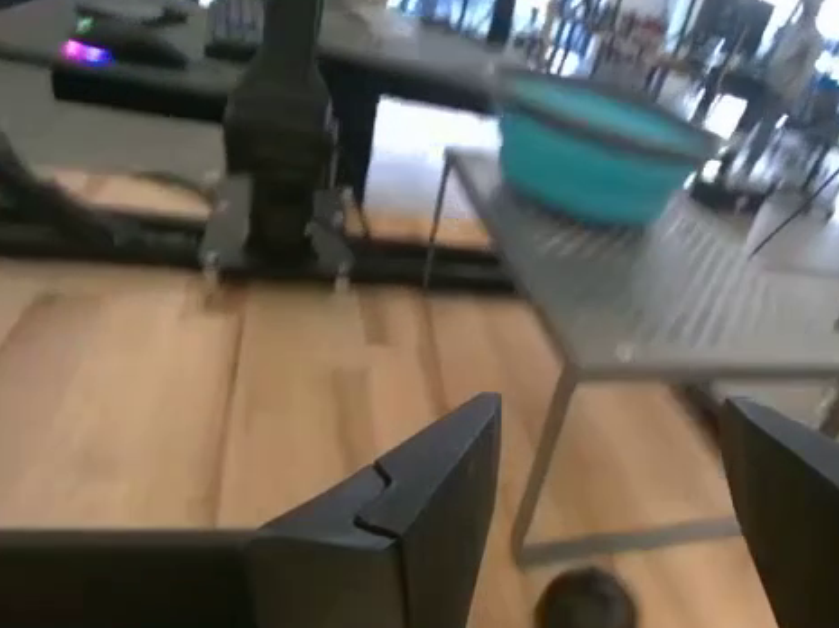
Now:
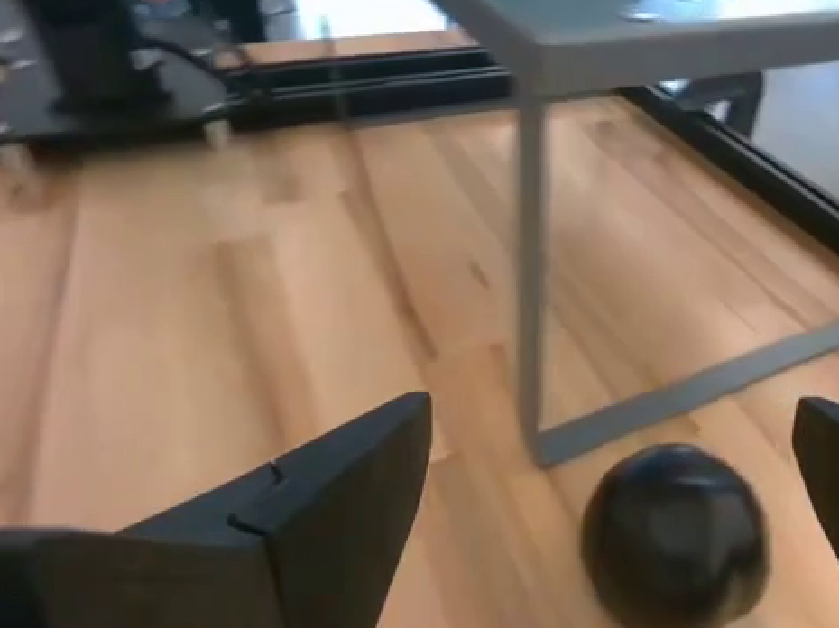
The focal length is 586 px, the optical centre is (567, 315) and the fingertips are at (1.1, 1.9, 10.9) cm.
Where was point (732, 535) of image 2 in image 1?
[618, 627]
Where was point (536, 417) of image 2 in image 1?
[524, 533]
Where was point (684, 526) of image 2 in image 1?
[594, 614]
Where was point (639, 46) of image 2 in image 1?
[627, 372]
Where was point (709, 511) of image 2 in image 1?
[610, 612]
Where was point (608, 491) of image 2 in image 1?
[554, 589]
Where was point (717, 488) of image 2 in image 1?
[616, 599]
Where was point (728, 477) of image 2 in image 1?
[624, 593]
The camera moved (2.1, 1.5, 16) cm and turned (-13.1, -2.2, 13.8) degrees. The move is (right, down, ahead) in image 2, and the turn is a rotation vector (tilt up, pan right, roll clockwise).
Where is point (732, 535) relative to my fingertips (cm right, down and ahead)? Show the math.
Same point in image 1: (618, 627)
Lens distortion: small
With the camera's turn undone = (618, 627) rotated by (13.1, 2.2, -13.8) degrees = (687, 452)
Shift in y = 452 − 535 = -83 px
Pixels from centre = 452 − 315 = 137 px
Depth = (focal length × move down − pixels from centre × move ahead) / shift = (586 × 1.5 − 137 × 16) / (-83) = (879 − 2192) / (-83) = -1313 / (-83) = 15.8 cm
Right of the camera = (x − centre x) × depth / focal length = (732 − 567) × 15.8 / 586 = 4.4 cm
Down from the camera = (y − centre y) × depth / focal length = (535 − 315) × 15.8 / 586 = 5.9 cm
From the fingertips = (right, down, depth) − fingertips = (4.4, 5.9, 15.8) − (1.1, 1.9, 10.9) = (3.3, 4.0, 4.9) cm
Between the fingers? no
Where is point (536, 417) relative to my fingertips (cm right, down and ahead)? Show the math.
Same point in image 1: (524, 533)
Lens distortion: small
With the camera's turn undone = (524, 533) rotated by (13.1, 2.2, -13.8) degrees = (583, 392)
Shift in x = 583 − 536 = 47 px
Pixels from centre = 583 − 567 = 16 px
Depth = (focal length × move right − pixels from centre × move ahead) / shift = (586 × 2.1 − 16 × 16) / 47 = (1230.6 − 256) / 47 = 974.6 / 47 = 20.7 cm
Right of the camera = (x − centre x) × depth / focal length = (536 − 567) × 20.7 / 586 = -1.1 cm
Down from the camera = (y − centre y) × depth / focal length = (417 − 315) × 20.7 / 586 = 3.6 cm
From the fingertips = (right, down, depth) − fingertips = (-1.1, 3.6, 20.7) − (1.1, 1.9, 10.9) = (-2.2, 1.7, 9.8) cm
Between the fingers? no
